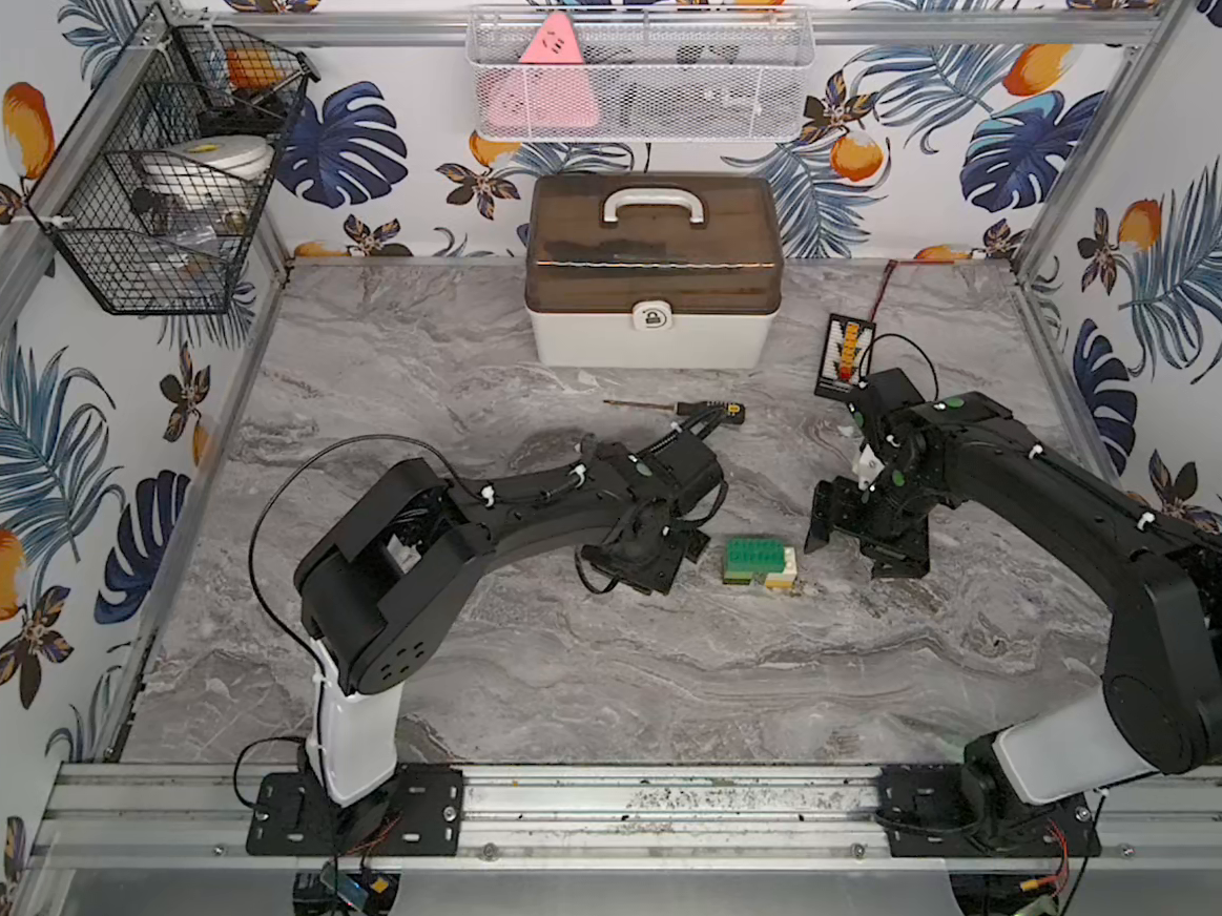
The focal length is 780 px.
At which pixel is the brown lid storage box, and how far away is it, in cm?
(622, 271), 94.5 cm
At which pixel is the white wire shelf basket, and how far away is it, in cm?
(647, 74), 95.4 cm
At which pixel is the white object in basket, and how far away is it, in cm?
(226, 162), 81.6 cm
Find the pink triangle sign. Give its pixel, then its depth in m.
(550, 79), 0.946 m
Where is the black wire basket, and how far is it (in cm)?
(158, 201), 95.6 cm
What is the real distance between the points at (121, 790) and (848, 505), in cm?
78.4
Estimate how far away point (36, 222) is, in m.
0.705
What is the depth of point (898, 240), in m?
1.235
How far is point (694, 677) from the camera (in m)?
0.845
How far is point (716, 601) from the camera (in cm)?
89.9
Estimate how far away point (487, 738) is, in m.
0.809
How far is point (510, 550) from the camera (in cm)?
54.8
